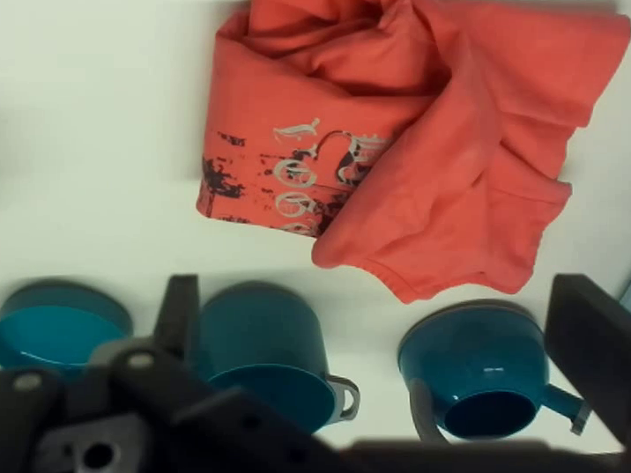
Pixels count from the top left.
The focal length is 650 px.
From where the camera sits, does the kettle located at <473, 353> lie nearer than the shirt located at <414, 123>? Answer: No.
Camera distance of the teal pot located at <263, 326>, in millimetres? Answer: Roughly 484 mm.
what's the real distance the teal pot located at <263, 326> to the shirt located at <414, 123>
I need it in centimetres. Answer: Roughly 20.6 cm.
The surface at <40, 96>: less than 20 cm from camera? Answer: No.
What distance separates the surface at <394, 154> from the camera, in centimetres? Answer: Roughly 35.8 cm.
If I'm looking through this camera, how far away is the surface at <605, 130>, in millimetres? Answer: Roughly 451 mm.
